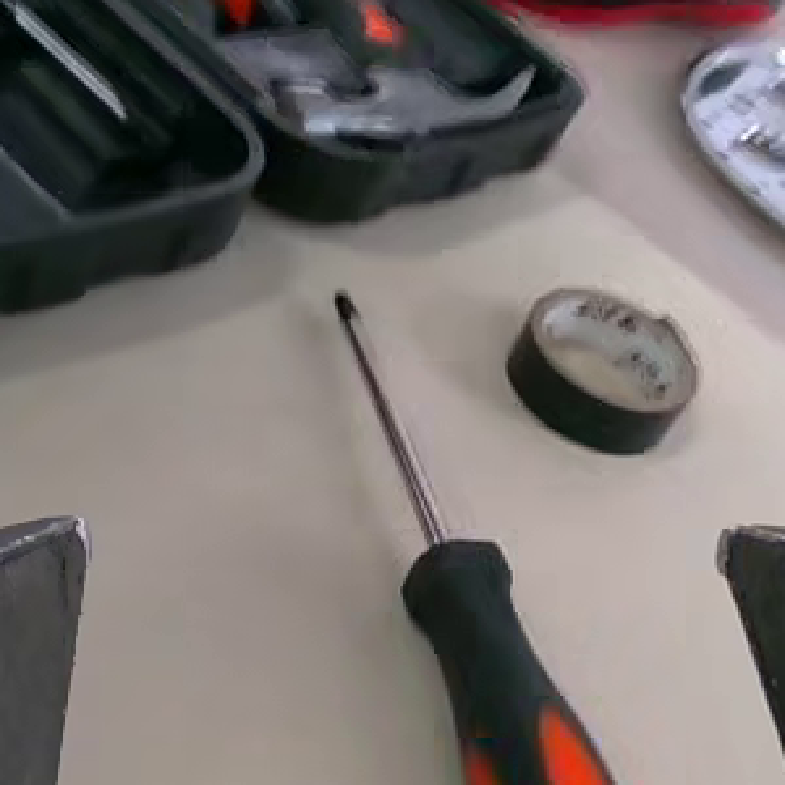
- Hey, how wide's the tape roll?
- 1.9 inches
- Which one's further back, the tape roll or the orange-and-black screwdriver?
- the tape roll
